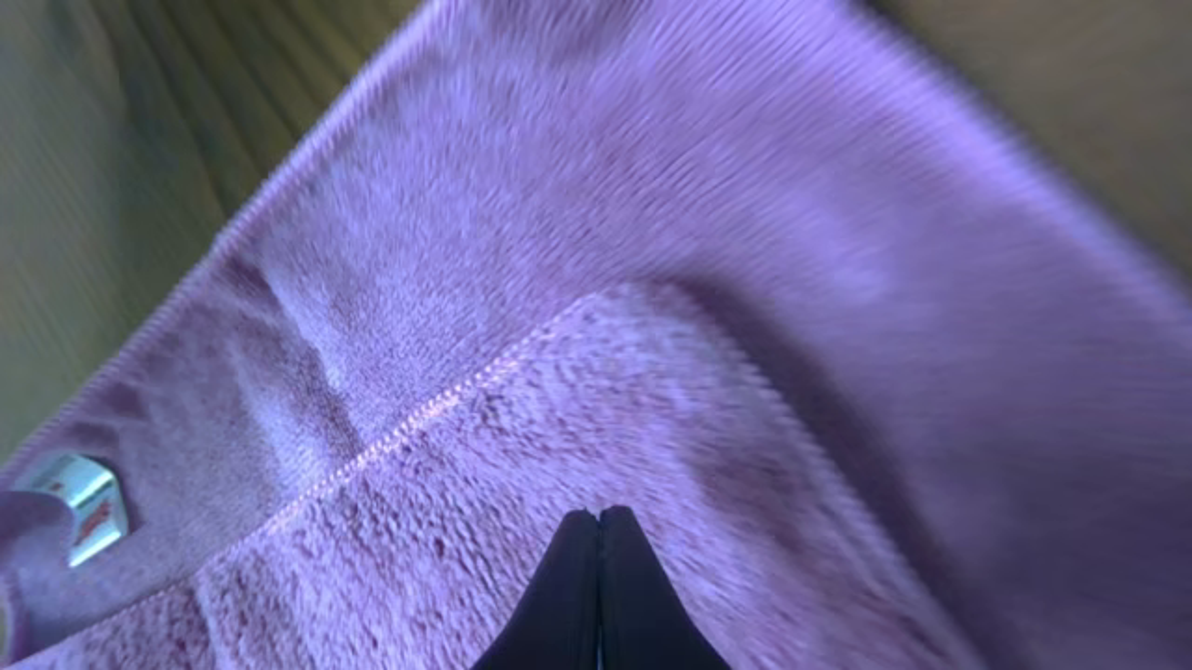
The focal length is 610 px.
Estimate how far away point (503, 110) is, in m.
0.143
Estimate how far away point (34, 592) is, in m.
0.198
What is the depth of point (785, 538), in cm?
11.7
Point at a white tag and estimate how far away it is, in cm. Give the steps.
Location: (71, 477)
Edge pixels: (48, 458), (109, 544)
Size in pixels = √((109 - 48)² + (544 - 458)²) = 105 px
True size ≈ 3.4 cm
Distance = focal length · true size / size in pixels = 610 · 3.4 / 105 = 19.8 cm
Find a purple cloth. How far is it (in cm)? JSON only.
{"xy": [568, 147], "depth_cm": 13.8}
